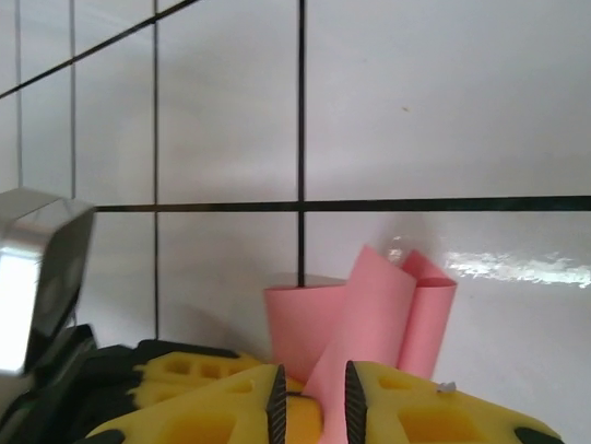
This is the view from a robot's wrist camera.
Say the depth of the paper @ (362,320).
14.4 cm
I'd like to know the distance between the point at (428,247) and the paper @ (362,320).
3.3 cm
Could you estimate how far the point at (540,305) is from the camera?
11.3 cm
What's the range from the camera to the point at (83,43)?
28.2 cm
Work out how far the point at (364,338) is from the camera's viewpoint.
14.4 cm
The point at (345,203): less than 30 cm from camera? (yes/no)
yes
